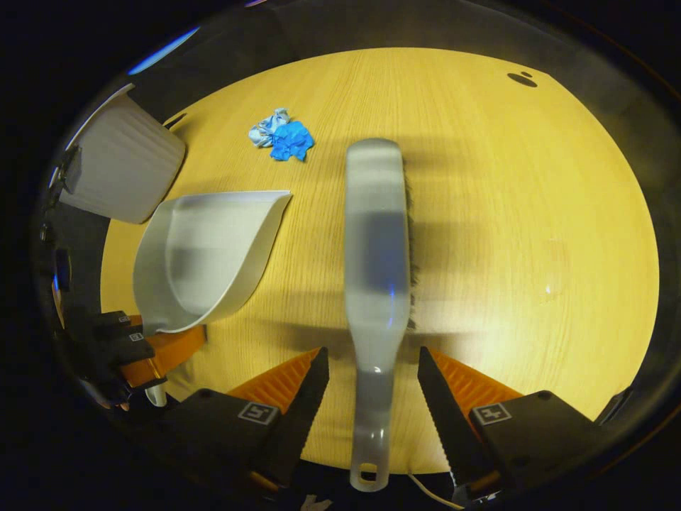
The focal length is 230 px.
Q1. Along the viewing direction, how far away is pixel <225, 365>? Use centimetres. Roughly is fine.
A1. 18cm

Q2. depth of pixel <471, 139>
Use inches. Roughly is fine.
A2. 6in

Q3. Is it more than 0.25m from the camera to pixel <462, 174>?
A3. no

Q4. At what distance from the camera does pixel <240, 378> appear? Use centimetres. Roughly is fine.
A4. 17cm

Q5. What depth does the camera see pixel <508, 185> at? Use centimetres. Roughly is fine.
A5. 14cm

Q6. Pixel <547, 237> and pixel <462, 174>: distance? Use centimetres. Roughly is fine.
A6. 10cm

